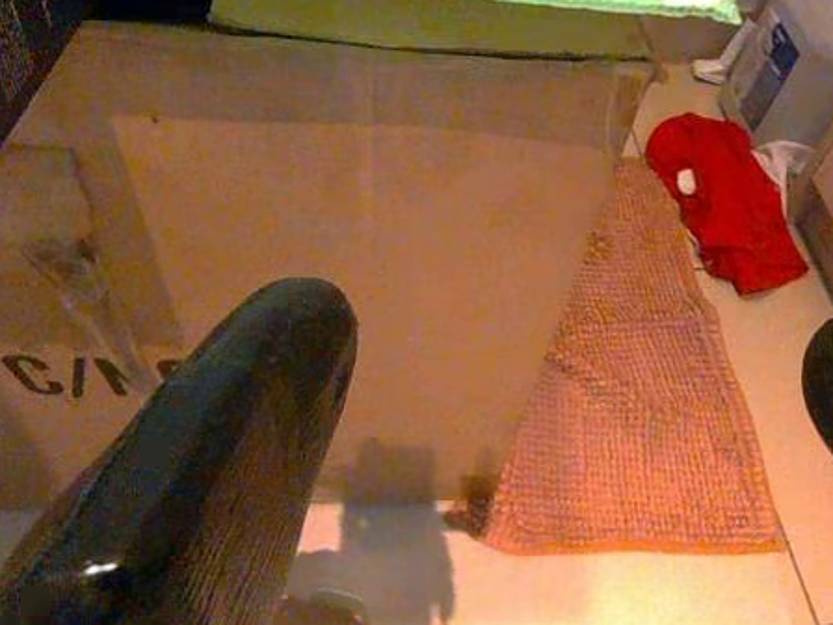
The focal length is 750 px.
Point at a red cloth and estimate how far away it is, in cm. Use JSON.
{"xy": [735, 218], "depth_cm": 88.2}
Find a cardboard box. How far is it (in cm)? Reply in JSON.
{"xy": [437, 185], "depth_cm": 31.6}
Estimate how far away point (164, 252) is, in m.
0.335
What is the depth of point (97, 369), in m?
0.429
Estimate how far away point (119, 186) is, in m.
0.298
